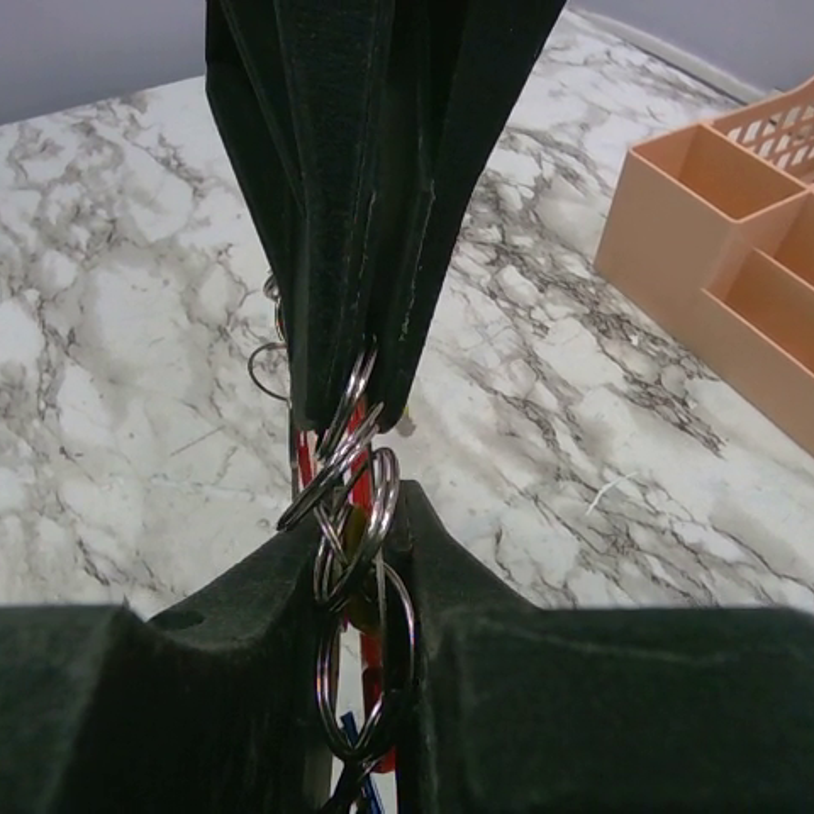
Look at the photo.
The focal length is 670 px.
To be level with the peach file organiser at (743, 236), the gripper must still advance 21.7 cm.
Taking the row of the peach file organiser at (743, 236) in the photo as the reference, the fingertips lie below it.
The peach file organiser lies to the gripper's right.
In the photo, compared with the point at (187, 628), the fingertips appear higher.
